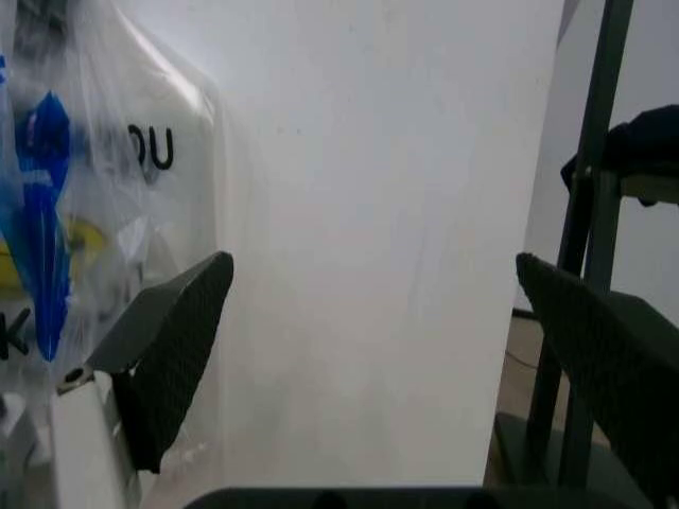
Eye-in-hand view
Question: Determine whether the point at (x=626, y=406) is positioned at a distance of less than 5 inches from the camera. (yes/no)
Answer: yes

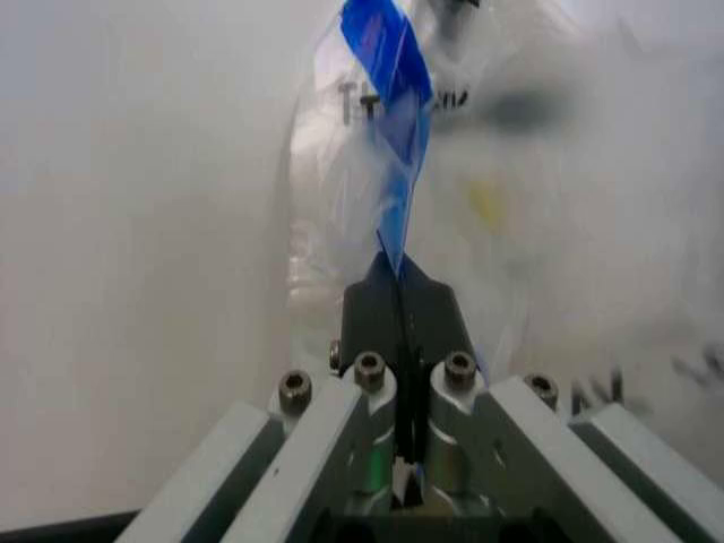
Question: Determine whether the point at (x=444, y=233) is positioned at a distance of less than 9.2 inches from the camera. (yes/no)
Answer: no

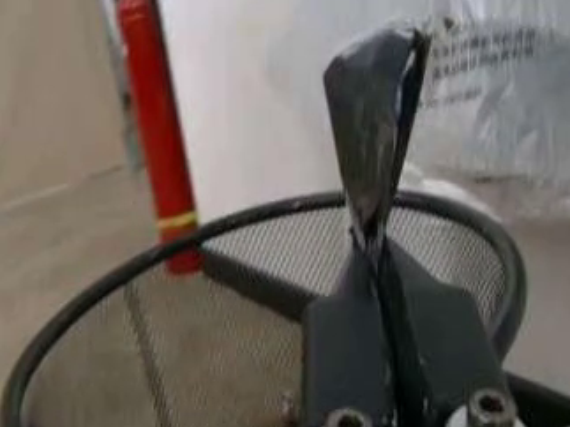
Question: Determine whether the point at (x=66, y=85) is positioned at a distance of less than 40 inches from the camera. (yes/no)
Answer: no

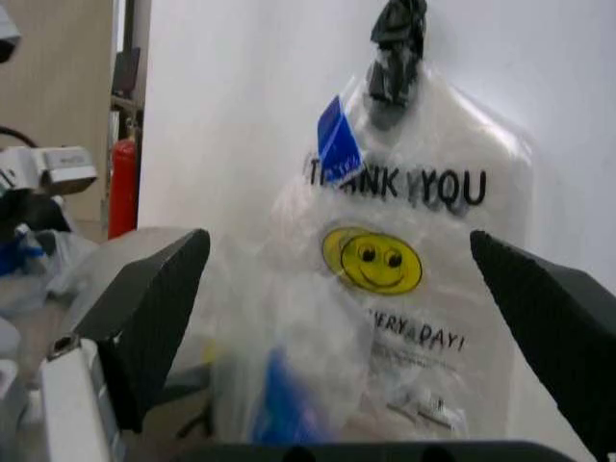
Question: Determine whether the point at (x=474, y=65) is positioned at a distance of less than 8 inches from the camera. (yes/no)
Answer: no

